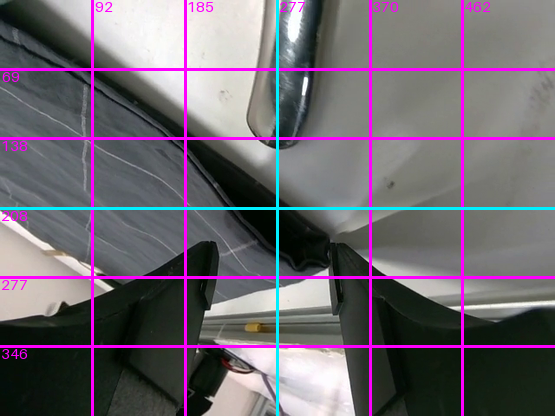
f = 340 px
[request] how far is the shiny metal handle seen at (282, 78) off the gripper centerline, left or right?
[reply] right 5mm
